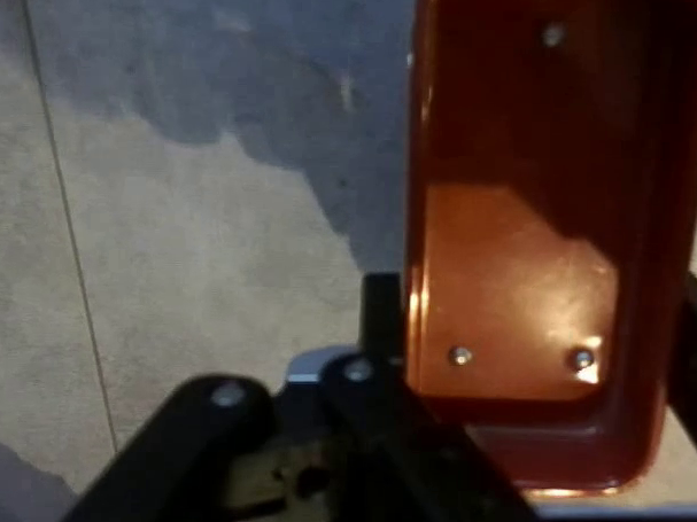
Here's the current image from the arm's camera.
point <540, 239> to point <452, 500> dist (mm): 71
sensor-to-point <381, 381> distance (mm): 123
camera depth of point <540, 239> (mm): 150
farther from camera (point <102, 301> vs point <489, 415>): point <102, 301>
